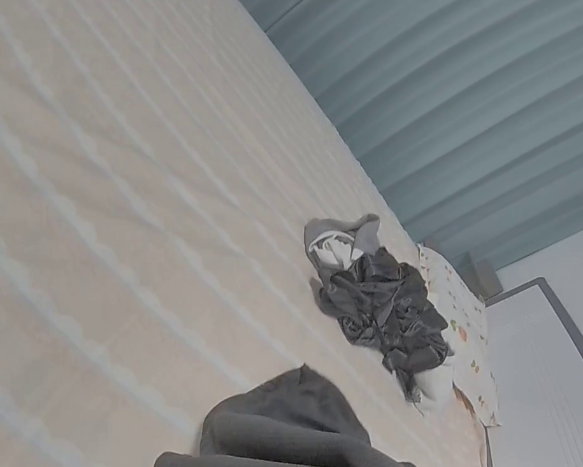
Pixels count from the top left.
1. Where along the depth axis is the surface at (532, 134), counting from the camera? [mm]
Roughly 1359 millimeters.
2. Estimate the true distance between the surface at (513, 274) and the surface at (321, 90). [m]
Roughly 1.371 meters.
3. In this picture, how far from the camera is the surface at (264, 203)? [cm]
Roughly 56.8 centimeters.
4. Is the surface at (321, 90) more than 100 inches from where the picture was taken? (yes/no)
No.
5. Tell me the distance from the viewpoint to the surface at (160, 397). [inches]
Roughly 9.8 inches.
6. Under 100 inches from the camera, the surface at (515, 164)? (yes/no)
Yes.
